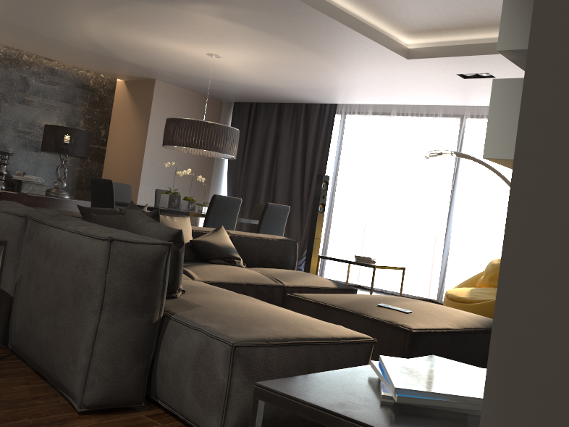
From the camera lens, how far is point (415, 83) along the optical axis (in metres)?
6.87

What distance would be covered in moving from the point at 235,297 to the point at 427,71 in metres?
4.04

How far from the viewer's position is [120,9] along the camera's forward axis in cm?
596

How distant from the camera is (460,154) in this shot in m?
6.52

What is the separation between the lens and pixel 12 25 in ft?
24.0

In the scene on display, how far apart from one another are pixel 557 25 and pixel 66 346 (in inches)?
95.0

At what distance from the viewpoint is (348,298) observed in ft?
12.3

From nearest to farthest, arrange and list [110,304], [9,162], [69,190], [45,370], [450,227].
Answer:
[110,304] → [45,370] → [450,227] → [9,162] → [69,190]

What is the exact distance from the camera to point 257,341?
2.37 meters

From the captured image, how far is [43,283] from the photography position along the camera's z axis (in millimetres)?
2875

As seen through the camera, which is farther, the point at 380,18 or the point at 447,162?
the point at 447,162

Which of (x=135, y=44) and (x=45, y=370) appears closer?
(x=45, y=370)

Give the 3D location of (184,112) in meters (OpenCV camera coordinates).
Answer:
(-1.46, -1.50, 9.59)

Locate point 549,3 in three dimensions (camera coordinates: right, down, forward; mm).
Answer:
(252, -200, 581)

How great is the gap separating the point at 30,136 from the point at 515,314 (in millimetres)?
9225

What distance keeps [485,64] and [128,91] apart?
565 cm

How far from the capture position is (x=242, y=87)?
872 centimetres

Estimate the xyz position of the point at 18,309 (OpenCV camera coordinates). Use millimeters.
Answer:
(-1212, 437, 3092)

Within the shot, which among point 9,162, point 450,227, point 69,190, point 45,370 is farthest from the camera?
point 69,190

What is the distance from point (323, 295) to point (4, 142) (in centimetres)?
640

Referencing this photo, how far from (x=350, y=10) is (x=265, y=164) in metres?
4.47

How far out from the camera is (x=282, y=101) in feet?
30.5
